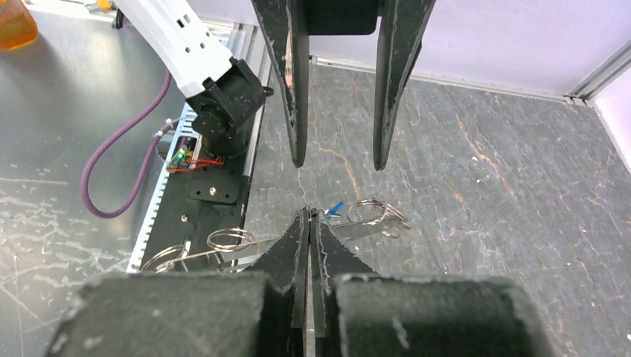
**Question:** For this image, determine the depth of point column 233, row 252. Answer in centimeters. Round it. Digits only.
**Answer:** 43

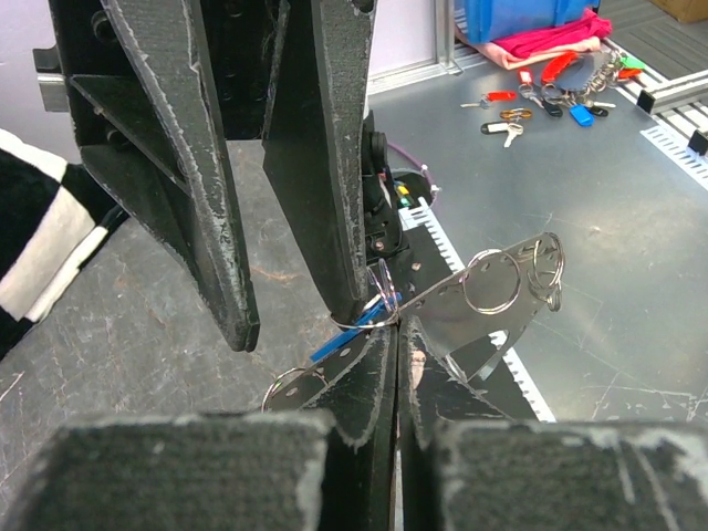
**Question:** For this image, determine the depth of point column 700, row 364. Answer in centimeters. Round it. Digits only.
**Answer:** 43

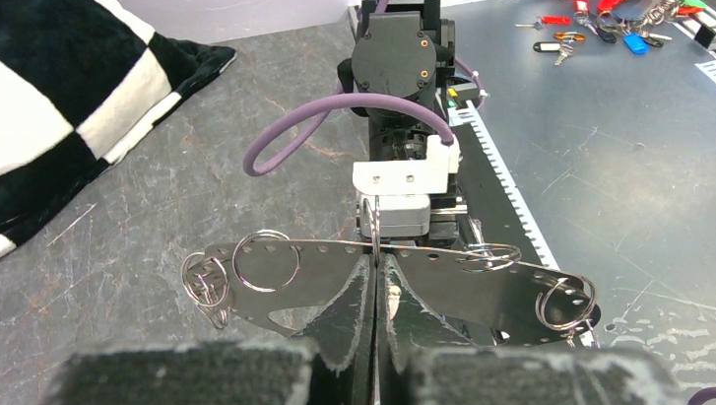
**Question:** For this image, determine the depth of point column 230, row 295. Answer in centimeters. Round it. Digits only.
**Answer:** 18

